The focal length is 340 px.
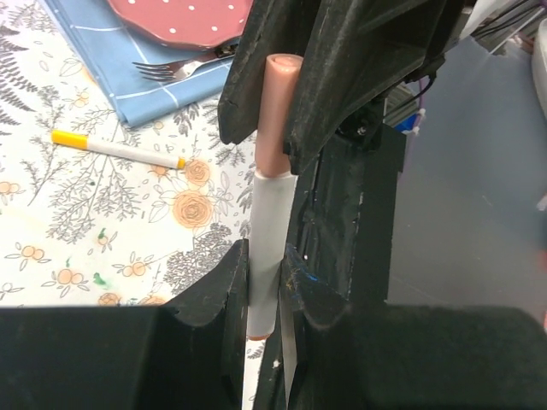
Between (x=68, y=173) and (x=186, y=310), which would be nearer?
(x=186, y=310)

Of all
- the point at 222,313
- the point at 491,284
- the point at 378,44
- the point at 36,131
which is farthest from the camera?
the point at 491,284

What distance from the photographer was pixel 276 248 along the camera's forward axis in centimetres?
11.3

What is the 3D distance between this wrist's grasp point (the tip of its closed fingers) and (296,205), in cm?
24.9

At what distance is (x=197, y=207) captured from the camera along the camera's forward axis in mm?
349

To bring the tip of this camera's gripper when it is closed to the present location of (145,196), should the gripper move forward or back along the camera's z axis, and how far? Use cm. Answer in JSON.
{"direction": "forward", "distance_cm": 18.3}

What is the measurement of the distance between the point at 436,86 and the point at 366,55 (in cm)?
53.4

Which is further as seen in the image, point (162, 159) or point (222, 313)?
point (162, 159)

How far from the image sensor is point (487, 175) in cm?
54.3

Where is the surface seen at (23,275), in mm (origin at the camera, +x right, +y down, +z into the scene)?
(-205, 57, 278)

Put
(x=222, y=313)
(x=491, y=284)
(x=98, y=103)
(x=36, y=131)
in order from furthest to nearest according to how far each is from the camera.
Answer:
(x=491, y=284) > (x=98, y=103) > (x=36, y=131) > (x=222, y=313)

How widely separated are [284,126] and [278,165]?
0.037 ft

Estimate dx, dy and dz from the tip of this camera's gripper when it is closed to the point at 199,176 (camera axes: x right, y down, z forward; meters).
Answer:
(-0.070, -0.052, 0.209)

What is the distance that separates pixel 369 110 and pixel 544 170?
40.3cm

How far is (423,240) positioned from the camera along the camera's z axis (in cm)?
45.5

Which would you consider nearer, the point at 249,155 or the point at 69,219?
the point at 69,219

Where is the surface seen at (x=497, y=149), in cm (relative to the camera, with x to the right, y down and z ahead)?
(39.8, -10.0, 57.1)

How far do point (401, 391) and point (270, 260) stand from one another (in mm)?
87

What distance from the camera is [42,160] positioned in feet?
1.003

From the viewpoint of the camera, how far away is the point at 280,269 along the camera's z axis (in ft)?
0.391

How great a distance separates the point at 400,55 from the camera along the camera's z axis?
118mm

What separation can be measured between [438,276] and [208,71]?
0.395 metres

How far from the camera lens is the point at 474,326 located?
32mm

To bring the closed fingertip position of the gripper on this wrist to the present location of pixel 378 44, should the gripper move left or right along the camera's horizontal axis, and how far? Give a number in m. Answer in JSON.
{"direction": "right", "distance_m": 0.039}

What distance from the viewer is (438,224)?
47.4 cm

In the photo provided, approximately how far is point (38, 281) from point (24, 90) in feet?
0.597

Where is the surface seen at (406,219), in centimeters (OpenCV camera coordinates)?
(18.9, 1.5, 45.3)
